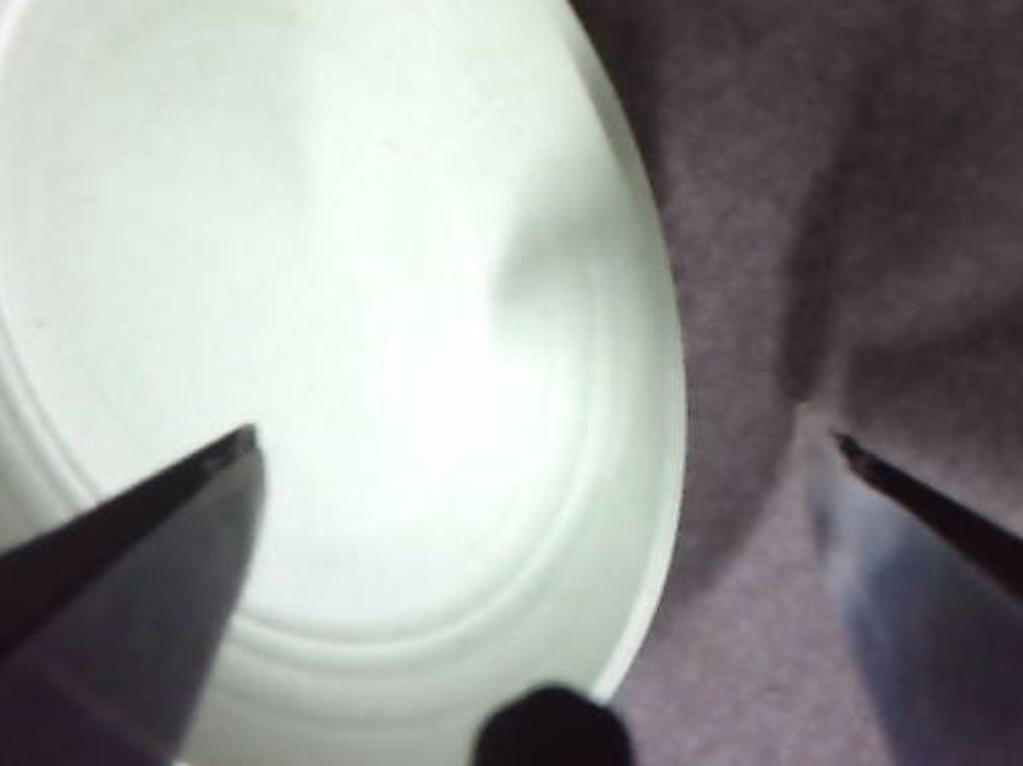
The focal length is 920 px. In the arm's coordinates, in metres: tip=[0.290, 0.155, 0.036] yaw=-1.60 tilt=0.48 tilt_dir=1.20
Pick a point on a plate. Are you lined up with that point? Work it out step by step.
Plate: pixel (249, 134)
Where the gripper would land: (595, 402)
Gap right in the picture ≈ -0.070 m
Gap up in the picture ≈ 0.041 m
Picture right, in the arm's axes = (cos(yaw), sin(yaw)) = (cos(-1.60), sin(-1.60)) = (-0.029, -1.000)
Picture up, in the arm's axes = (-sin(yaw), cos(yaw)) = (1.000, -0.029)
Move = gap right × picture right + gap up × picture up = -0.070 × (-0.029, -1.000) + 0.041 × (1.000, -0.029) = (0.043, 0.069) m
New position = tip + move = (0.290, 0.155) + (0.043, 0.069) = (0.333, 0.224) m
Distance to move = √(0.043² + 0.069²) = 0.081 m
Lined up (within 0.02 m)? 0.081 ≥ 0.02, so no
